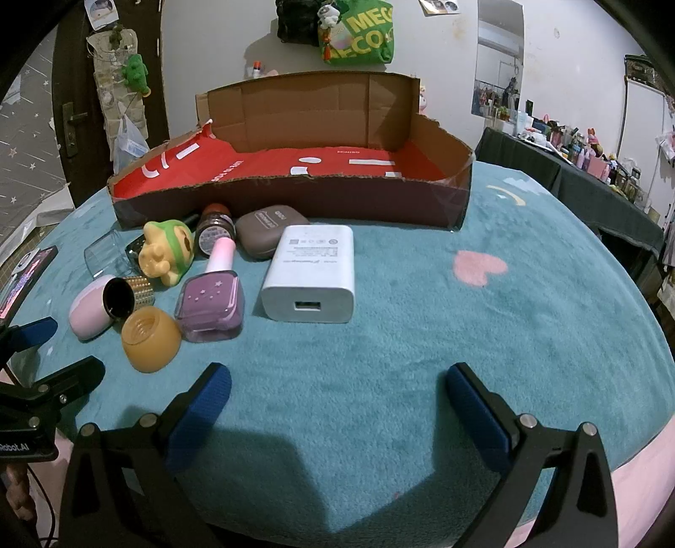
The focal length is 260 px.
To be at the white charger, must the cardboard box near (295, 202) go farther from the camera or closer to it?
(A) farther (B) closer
(B)
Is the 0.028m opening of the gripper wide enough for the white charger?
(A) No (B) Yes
(A)
